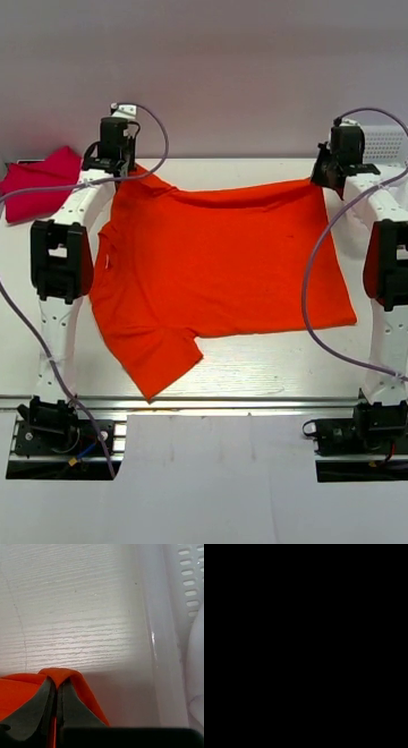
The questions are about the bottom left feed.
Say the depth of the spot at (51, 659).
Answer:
24 centimeters
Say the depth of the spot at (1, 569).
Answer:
25 centimeters
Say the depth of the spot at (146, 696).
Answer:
24 centimeters
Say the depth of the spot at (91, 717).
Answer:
8 centimeters
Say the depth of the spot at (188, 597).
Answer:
24 centimeters
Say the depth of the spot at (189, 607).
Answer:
23 centimeters
